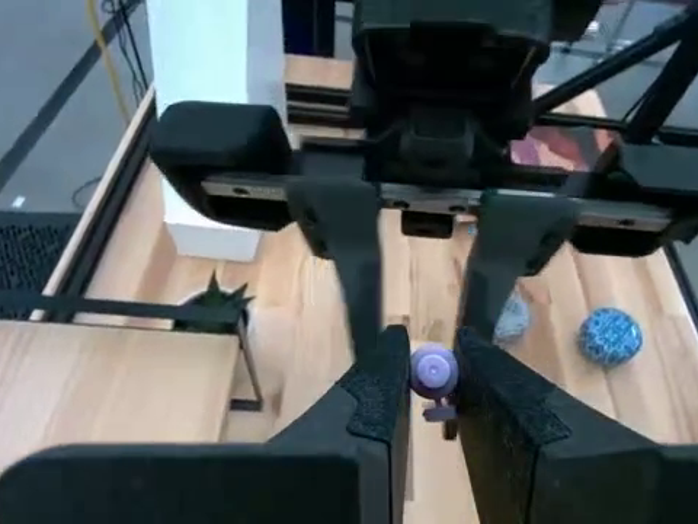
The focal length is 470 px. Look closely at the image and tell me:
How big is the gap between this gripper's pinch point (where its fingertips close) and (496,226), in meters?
0.057

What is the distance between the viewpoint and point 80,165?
1.766 metres

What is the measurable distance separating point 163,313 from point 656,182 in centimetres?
29.5

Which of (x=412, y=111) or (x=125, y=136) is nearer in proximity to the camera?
(x=412, y=111)

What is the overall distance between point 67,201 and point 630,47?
5.558 feet

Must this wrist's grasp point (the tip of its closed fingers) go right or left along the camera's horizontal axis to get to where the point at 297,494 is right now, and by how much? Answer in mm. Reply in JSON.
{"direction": "left", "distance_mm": 24}

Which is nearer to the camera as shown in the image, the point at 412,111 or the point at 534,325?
the point at 412,111

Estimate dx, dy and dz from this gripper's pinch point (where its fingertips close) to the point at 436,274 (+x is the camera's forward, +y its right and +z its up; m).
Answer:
(0.475, 0.091, 0.005)

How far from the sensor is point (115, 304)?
12.88 inches

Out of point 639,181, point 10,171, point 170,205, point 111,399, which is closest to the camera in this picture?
point 639,181

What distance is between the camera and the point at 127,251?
570 mm

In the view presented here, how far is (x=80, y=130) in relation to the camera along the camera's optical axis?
187.4 centimetres

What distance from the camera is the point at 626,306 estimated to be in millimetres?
574

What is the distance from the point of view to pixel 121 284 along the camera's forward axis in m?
0.544

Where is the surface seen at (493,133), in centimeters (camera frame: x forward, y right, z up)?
(16.2, 5.1, 4.5)

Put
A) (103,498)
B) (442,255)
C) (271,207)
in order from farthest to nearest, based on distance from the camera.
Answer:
(442,255)
(271,207)
(103,498)

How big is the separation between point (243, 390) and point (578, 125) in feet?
2.061

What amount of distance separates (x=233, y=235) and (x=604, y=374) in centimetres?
45.0

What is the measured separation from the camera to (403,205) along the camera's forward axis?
0.584 ft

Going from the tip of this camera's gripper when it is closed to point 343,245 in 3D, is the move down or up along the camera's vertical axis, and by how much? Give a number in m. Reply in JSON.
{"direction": "up", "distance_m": 0.026}

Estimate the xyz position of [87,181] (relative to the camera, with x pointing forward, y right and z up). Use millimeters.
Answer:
(1726, -908, 282)

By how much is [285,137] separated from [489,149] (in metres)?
0.074

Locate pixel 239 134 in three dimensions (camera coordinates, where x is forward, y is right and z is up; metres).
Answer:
(0.157, -0.035, 0.041)

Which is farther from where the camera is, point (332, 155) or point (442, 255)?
point (442, 255)

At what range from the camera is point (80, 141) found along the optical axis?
6.026 feet

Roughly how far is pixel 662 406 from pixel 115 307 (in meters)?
0.546

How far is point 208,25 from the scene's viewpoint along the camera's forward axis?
0.444 m
